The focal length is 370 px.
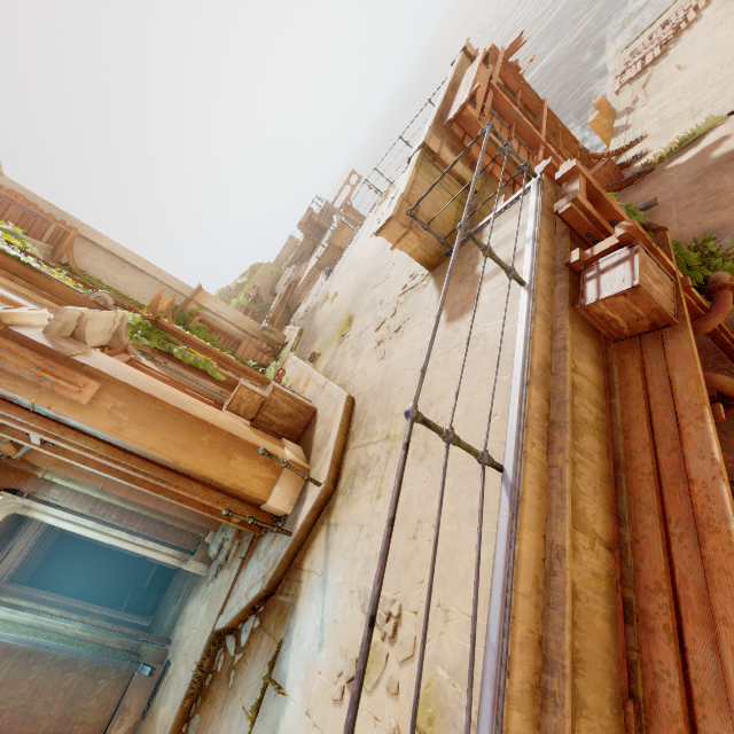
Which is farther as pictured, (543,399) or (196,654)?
(196,654)

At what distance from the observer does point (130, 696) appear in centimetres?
647

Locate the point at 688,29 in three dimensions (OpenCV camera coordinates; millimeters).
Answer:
(12484, -13107, 14242)

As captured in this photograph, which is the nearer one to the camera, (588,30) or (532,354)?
(532,354)

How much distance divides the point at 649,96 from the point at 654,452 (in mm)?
15610

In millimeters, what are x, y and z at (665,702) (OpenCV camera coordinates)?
(1819, 2042, 2234)

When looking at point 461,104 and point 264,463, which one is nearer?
point 264,463

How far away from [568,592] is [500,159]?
27.5ft

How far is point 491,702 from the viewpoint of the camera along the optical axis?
2.03m

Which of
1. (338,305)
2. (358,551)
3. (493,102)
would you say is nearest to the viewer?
(358,551)

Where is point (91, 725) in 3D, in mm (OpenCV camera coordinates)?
(-4562, 5928, 6070)

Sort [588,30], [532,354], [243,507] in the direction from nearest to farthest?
[532,354], [243,507], [588,30]

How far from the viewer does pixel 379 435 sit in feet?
16.1

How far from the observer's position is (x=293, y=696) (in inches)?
140

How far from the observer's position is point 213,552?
23.9ft

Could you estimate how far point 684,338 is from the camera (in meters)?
3.27

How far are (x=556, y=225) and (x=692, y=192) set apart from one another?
5.29 meters

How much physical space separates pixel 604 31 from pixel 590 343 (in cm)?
3454

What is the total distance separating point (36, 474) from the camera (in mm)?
6680

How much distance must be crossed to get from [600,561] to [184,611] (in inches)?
326

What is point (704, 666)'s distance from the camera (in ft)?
7.20

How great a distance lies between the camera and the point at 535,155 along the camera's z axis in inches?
362

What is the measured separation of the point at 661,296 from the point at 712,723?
304 cm
